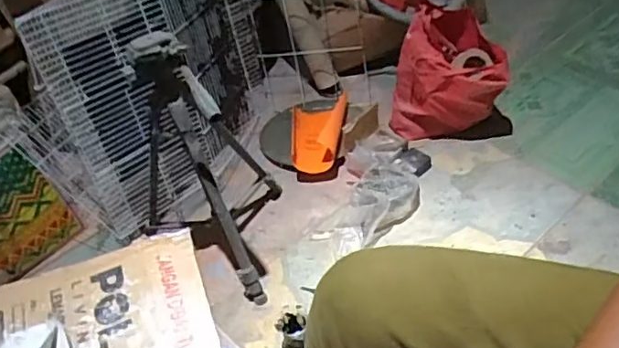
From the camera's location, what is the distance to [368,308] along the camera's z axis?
1.454 feet

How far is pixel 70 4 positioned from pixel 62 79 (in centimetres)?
13.0

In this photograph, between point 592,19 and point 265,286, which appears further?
point 592,19

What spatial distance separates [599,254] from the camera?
117.0cm

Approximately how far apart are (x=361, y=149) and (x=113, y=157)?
51.9 centimetres

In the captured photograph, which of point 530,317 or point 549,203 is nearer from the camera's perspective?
point 530,317

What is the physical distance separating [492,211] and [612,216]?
259 millimetres

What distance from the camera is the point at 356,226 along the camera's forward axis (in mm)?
1292

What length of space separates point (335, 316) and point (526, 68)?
1.435 m

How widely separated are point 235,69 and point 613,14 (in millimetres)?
1180

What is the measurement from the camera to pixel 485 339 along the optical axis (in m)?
0.416

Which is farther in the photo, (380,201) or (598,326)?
(380,201)

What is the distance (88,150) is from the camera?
47.34 inches

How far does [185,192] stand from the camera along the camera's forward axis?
136.1 cm

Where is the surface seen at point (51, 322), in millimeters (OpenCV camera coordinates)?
(-301, 177, 711)

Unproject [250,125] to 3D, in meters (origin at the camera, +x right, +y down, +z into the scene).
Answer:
(-0.151, -0.124, 1.587)

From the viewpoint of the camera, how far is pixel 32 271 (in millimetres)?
1343

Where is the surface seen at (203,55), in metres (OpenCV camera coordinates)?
(-0.229, -0.259, 1.356)

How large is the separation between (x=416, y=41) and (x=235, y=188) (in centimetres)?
55.9

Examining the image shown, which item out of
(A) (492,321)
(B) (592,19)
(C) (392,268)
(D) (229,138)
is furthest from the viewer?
(B) (592,19)

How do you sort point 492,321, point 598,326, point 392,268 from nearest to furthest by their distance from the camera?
point 598,326 < point 492,321 < point 392,268

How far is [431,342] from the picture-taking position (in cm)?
42.3

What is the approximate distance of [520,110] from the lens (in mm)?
1516
